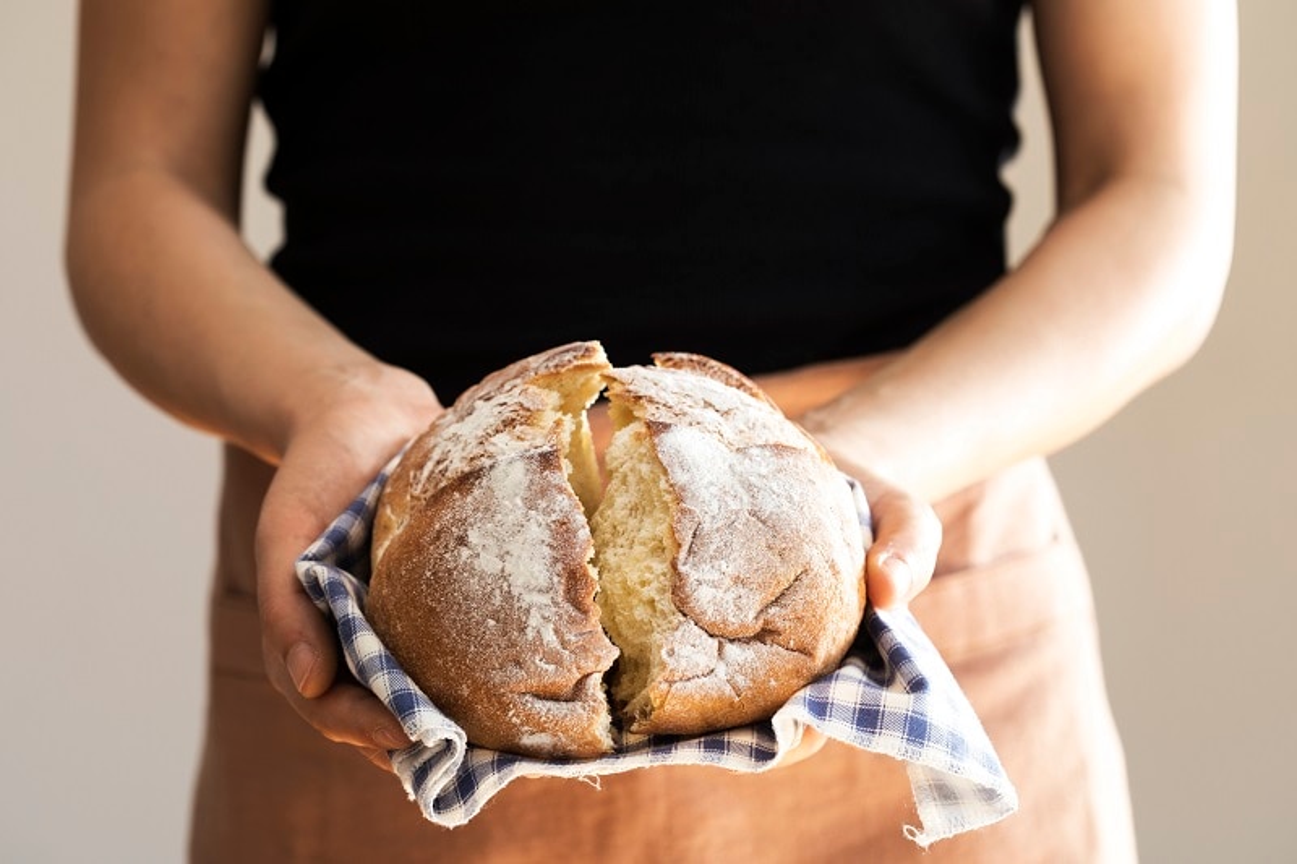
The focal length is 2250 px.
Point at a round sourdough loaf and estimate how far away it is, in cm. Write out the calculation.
Position in the image: (615, 556)
Edges: (376, 566), (863, 547)
Size in the image = sqrt((863 - 376)**2 + (566 - 547)**2) = 487 px
True size ~ 20.0 cm
Depth = focal length * true size / size in the image = 2250 * 20.0 / 487 = 92.4 cm
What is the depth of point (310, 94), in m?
1.241
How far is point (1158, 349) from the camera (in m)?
1.198
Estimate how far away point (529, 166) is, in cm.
119.0
